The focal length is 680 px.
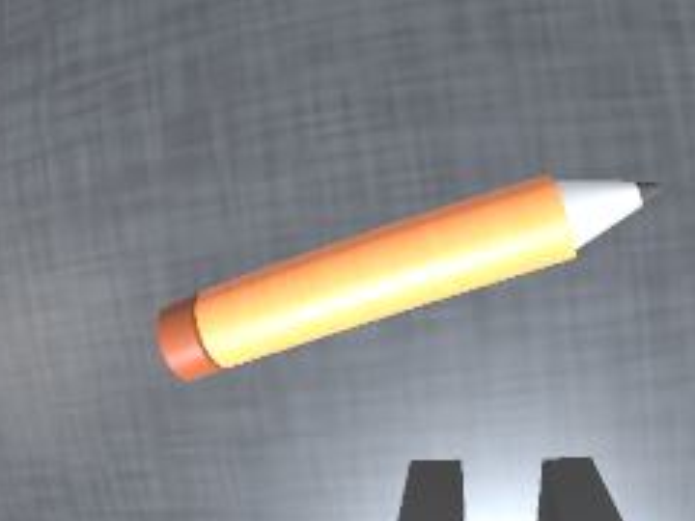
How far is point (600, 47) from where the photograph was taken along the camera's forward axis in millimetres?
107

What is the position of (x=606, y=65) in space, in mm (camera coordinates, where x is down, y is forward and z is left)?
(-34, 107, -43)

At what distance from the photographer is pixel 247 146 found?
119 millimetres

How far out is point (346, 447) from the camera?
118mm

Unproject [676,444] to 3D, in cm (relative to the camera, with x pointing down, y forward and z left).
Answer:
(3.2, 10.7, -5.9)

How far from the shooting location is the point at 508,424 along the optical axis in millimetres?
113

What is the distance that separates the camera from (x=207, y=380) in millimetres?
123

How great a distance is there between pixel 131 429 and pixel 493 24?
0.101 metres

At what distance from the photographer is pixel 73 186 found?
0.412ft

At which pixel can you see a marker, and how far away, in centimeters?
(392, 270), 10.1 centimeters

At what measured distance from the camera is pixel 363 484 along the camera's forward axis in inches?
4.65

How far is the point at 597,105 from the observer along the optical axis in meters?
0.107
